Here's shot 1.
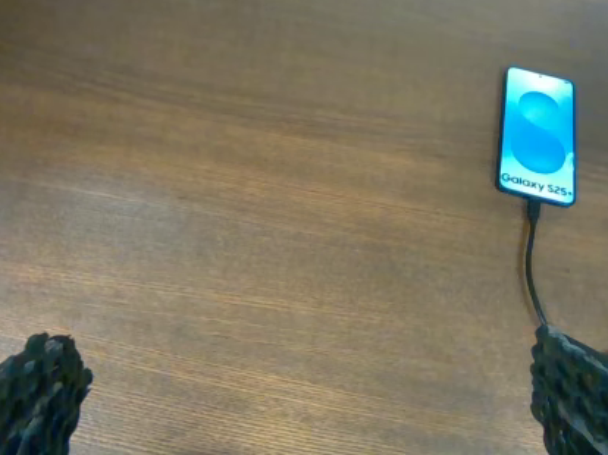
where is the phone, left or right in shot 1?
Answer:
right
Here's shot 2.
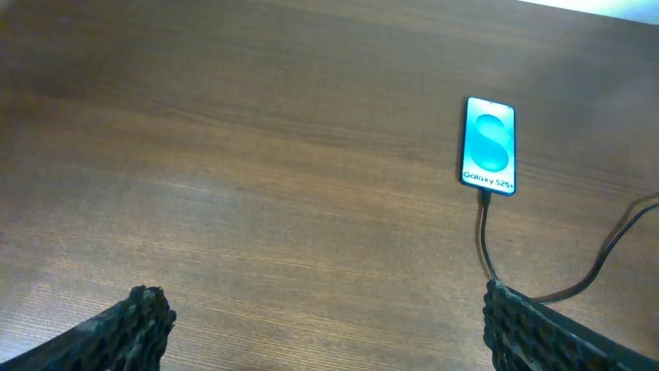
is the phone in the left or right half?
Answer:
right
